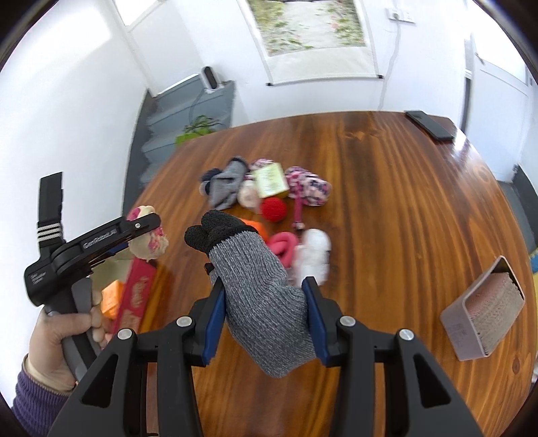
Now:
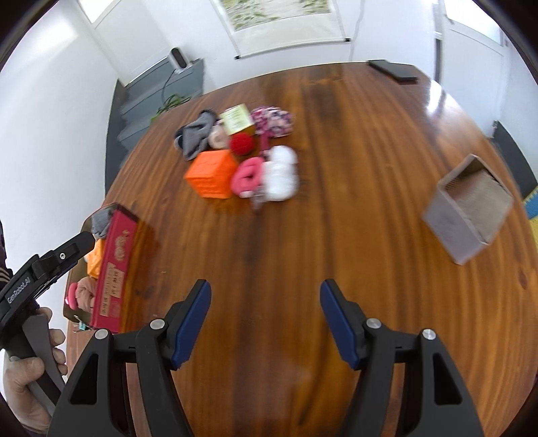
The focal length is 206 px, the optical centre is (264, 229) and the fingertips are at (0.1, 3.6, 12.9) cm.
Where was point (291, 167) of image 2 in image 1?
[324, 255]
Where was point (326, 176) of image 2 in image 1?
[357, 264]
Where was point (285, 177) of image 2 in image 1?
[317, 266]
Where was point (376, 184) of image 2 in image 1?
[404, 279]
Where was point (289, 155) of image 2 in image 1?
[323, 240]
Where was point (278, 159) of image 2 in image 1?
[311, 245]
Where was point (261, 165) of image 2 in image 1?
[293, 247]
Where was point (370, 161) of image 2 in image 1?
[402, 250]
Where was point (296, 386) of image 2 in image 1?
out of view
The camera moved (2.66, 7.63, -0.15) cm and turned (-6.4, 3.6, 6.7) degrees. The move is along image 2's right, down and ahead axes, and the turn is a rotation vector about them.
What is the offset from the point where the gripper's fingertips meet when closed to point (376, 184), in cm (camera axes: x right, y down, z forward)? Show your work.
Same point in image 1: (404, 279)
Lens distortion: too large to triangulate
Depth ≈ 23.5 cm
Right of the camera ≈ 14.6 cm
Down from the camera ≈ -5.8 cm
Offset = (right, down, depth) - fingertips = (14.6, -5.8, 23.5) - (0.1, 3.6, 12.9) = (14.5, -9.4, 10.6) cm
Between the fingers? no
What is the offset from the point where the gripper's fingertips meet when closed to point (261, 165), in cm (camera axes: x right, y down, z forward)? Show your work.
Same point in image 1: (293, 247)
Lens distortion: small
With the camera's turn undone = (293, 247) rotated by (6.4, -3.6, -6.7) degrees = (280, 221)
Shift in y = 221 - 165 = 56 px
Pixels from centre = 221 - 229 = -8 px
Depth = (focal length × move down - pixels from centre × move ahead) / shift = (206 × 7.63 - (-8) × (-0.15)) / 56 = (1571.78 - 1.2) / 56 = 1570.58 / 56 = 28.0 cm
Right of the camera ≈ -0.5 cm
Down from the camera ≈ -8.9 cm
Offset = (right, down, depth) - fingertips = (-0.5, -8.9, 28.0) - (0.1, 3.6, 12.9) = (-0.6, -12.5, 15.1) cm
Between the fingers? no
